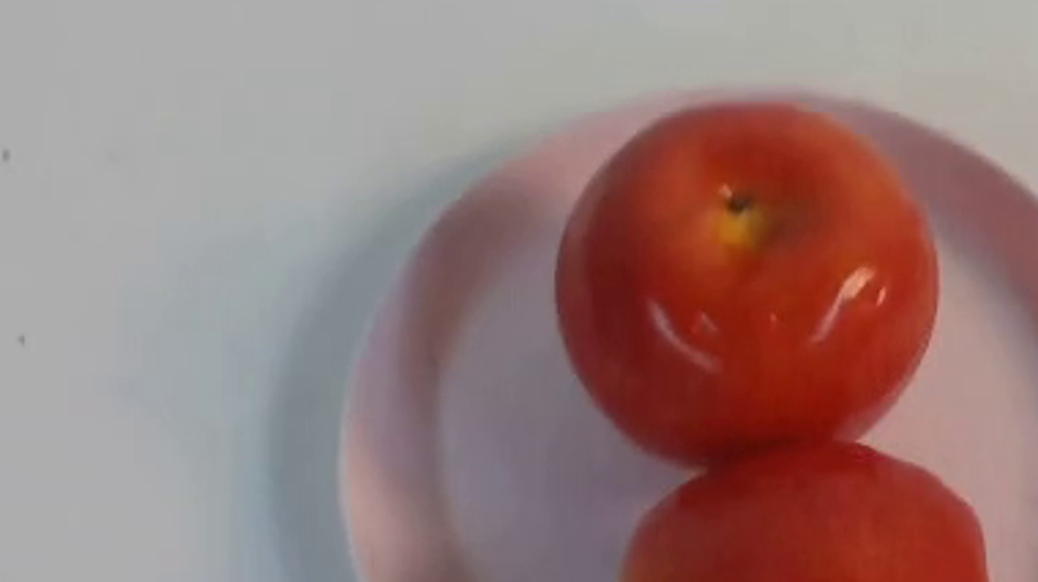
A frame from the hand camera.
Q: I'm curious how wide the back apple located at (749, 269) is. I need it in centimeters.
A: 7.8 centimeters
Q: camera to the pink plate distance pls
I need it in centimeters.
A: 38.0 centimeters
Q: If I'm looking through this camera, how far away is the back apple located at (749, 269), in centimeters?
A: 32.1 centimeters
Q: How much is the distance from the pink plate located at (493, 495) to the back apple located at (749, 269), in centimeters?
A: 9.4 centimeters
